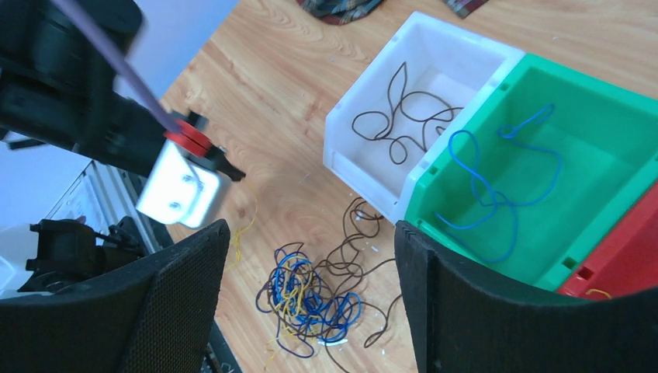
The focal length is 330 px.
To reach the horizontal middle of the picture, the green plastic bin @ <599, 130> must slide left.
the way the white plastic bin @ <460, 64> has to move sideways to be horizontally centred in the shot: left.
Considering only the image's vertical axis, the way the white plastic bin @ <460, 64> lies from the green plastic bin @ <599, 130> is up.
